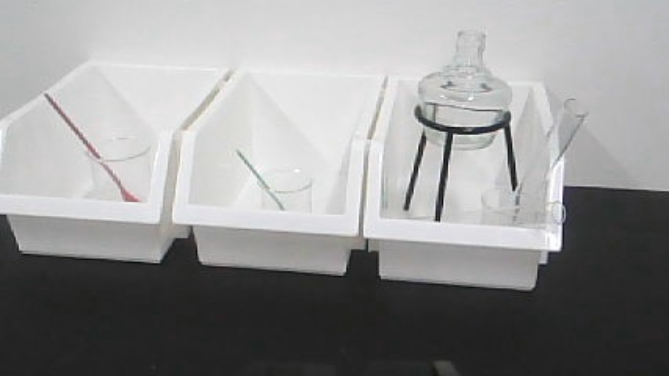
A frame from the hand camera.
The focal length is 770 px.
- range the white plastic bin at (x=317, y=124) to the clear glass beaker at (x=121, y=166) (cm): 20.1
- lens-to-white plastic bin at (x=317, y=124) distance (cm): 79.3
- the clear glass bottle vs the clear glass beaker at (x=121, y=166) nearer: clear glass bottle
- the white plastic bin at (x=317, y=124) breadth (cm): 14.9
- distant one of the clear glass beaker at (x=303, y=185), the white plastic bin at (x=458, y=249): clear glass beaker
